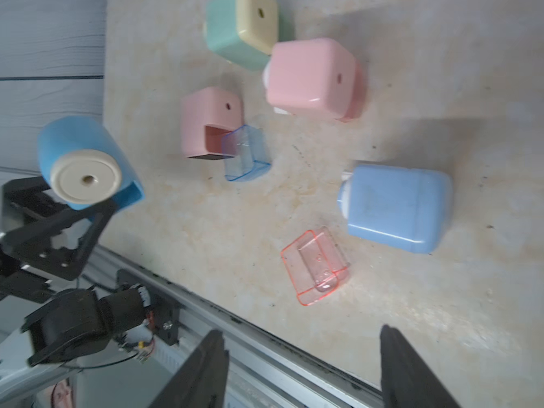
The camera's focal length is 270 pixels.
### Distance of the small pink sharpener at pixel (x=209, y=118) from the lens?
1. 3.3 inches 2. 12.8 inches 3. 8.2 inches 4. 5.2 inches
2

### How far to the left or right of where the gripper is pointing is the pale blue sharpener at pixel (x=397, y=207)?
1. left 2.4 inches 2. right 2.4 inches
2

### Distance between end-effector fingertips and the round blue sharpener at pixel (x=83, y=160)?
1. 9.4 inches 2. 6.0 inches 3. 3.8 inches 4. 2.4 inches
1

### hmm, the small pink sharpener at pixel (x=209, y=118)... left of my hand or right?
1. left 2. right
1

